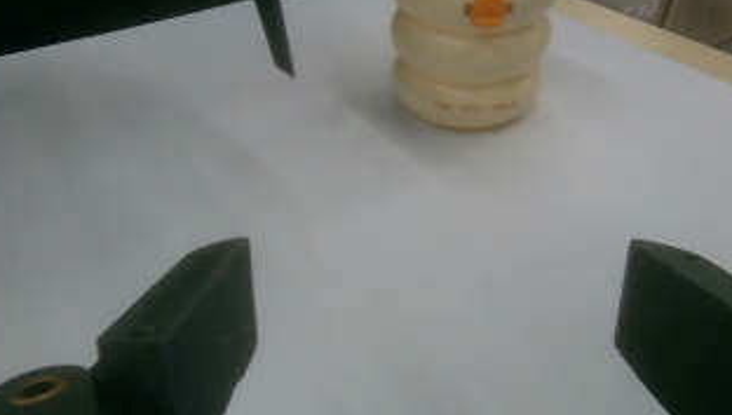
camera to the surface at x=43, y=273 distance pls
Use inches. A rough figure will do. 10 inches
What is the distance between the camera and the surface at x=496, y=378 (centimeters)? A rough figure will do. 21 centimeters
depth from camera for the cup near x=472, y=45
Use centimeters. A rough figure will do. 30 centimeters
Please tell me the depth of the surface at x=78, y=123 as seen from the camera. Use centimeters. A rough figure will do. 37 centimeters
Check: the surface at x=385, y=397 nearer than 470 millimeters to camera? Yes
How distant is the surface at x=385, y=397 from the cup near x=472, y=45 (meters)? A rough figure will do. 0.20 meters
